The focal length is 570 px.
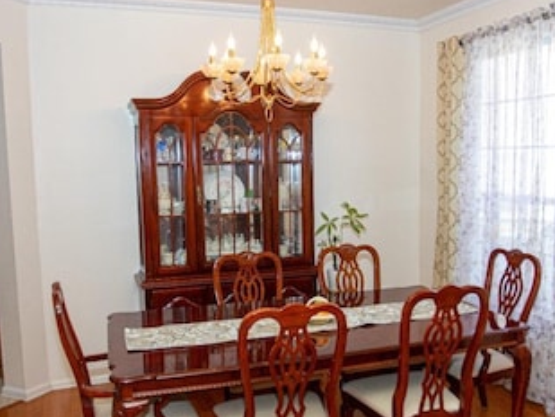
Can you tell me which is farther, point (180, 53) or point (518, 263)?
point (180, 53)

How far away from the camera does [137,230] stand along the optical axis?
158 inches

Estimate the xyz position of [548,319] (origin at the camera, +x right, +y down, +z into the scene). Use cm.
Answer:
(165, 67, 338)

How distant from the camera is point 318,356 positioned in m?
2.26

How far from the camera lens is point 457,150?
13.3 feet

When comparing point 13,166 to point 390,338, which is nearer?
point 390,338

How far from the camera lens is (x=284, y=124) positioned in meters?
3.98

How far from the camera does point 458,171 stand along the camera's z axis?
4.06 meters

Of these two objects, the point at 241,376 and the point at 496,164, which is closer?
the point at 241,376

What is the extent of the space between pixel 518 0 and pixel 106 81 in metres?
2.71

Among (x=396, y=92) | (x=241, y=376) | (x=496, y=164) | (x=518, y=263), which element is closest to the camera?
(x=241, y=376)

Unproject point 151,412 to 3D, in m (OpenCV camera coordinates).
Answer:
(-0.55, 0.89, 2.49)

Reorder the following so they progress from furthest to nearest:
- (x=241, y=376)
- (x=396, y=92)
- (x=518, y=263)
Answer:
(x=396, y=92), (x=518, y=263), (x=241, y=376)

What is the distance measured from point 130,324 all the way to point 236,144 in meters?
1.51

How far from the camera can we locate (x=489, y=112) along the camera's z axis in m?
3.81

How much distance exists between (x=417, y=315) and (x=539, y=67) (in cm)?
171

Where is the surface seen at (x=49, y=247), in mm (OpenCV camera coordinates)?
(-1512, 263, 3859)

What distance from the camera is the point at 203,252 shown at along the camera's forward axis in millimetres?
3804

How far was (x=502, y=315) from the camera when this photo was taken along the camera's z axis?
2.97 m

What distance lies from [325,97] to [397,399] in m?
2.60

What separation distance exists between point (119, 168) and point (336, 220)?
1653 mm

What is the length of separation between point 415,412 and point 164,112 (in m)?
2.34

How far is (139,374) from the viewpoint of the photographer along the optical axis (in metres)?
2.16
